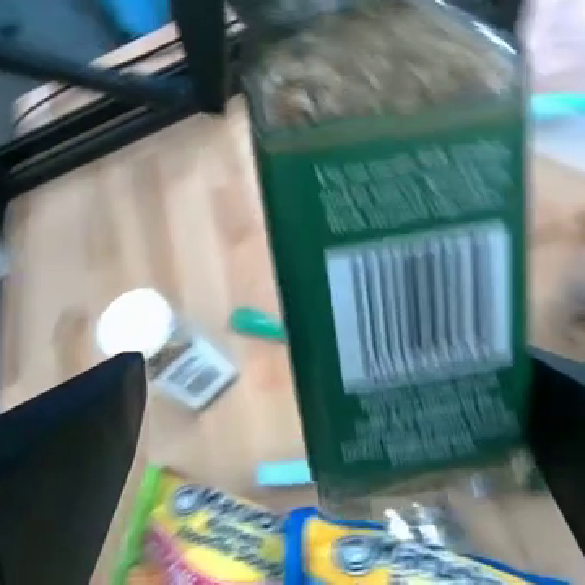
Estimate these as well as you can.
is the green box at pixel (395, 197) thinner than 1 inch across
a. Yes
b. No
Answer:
b
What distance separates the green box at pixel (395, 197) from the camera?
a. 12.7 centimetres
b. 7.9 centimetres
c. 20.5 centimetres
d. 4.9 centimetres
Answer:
b
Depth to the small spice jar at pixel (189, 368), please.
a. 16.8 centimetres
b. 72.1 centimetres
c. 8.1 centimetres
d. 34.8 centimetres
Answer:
d
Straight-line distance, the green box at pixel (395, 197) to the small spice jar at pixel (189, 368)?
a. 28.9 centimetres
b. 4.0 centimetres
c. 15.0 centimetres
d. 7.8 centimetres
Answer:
a
